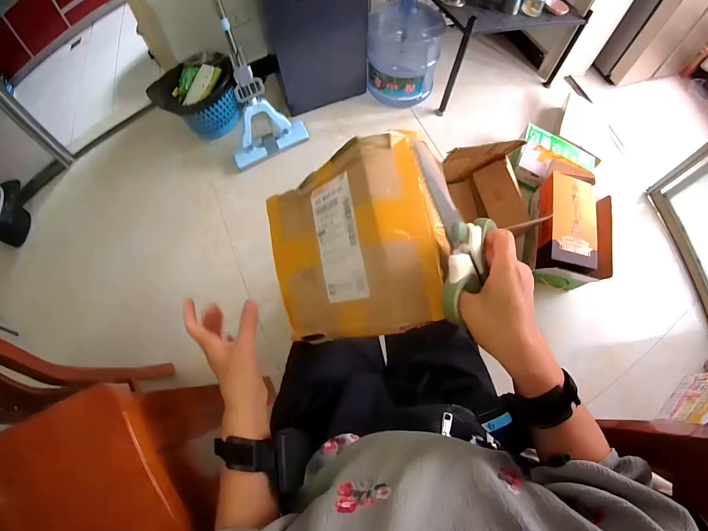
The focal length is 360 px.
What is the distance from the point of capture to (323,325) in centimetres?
41.9

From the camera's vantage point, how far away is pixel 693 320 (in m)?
1.01

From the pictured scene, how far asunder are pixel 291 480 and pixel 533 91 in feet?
5.29

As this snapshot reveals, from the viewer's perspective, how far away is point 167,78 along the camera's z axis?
43.92 inches

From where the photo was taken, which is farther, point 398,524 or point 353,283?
point 353,283

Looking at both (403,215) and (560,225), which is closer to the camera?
(403,215)

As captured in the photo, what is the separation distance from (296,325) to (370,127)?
1.06 m

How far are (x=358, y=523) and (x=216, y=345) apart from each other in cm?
22.4

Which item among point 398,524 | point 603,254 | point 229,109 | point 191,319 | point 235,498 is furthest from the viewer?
point 229,109

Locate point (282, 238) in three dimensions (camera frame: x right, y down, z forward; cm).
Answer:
(-9.0, -3.3, 44.7)

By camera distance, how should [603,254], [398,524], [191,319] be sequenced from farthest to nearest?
[603,254], [191,319], [398,524]

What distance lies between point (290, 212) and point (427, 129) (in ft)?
3.29

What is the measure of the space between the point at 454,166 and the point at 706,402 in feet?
4.02

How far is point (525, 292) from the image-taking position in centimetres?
28.0

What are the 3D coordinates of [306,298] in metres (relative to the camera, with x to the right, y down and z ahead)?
(-0.058, 0.040, 0.430)

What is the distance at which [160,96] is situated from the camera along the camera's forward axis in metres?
1.07

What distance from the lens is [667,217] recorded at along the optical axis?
1100 mm

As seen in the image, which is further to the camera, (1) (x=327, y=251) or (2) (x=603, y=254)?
(2) (x=603, y=254)

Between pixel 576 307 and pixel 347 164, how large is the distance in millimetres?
1084

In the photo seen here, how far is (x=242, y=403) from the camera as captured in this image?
33.8 cm

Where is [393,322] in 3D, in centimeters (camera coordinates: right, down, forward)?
(3.5, 5.2, 32.3)

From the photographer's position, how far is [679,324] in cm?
101.4

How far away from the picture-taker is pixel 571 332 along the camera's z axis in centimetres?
104.6
